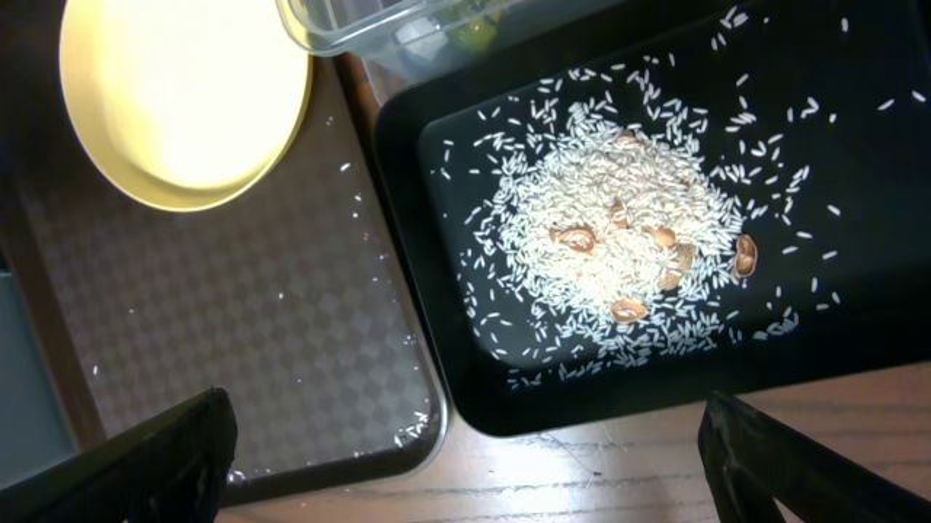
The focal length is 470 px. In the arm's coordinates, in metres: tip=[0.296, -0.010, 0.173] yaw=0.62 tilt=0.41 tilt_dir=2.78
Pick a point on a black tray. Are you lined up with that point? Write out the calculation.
Black tray: pixel (858, 67)
Where the gripper would land: (537, 295)
Offset right in the image ≈ 0.146 m
Offset up in the image ≈ 0.115 m
Image right, in the arm's axes = (cos(yaw), sin(yaw)) = (cos(0.62), sin(0.62)) = (0.814, 0.581)
Image up, in the arm's axes = (-sin(yaw), cos(yaw)) = (-0.581, 0.814)
Move = offset right · image right + offset up · image up = 0.146 · (0.814, 0.581) + 0.115 · (-0.581, 0.814) = (0.052, 0.178) m
Goal = tip + move = (0.296, -0.010) + (0.052, 0.178) = (0.348, 0.168) m
Length of the move = √(0.052² + 0.178²) = 0.185 m
Lined up (within 0.02 m)? 0.185 ≥ 0.02, so no
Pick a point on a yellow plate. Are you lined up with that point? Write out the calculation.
Yellow plate: pixel (185, 70)
Where the gripper would land: (537, 295)
Offset right in the image ≈ -0.233 m
Offset up in the image ≈ 0.139 m
Image right, in the arm's axes = (cos(yaw), sin(yaw)) = (cos(0.62), sin(0.62)) = (0.814, 0.581)
Image up, in the arm's axes = (-sin(yaw), cos(yaw)) = (-0.581, 0.814)
Move = offset right · image right + offset up · image up = -0.233 · (0.814, 0.581) + 0.139 · (-0.581, 0.814) = (-0.270, -0.022) m
Goal = tip + move = (0.296, -0.010) + (-0.270, -0.022) = (0.026, -0.032) m
Length of the move = √((-0.270)² + (-0.022)²) = 0.271 m
Lined up (within 0.02 m)? 0.271 ≥ 0.02, so no
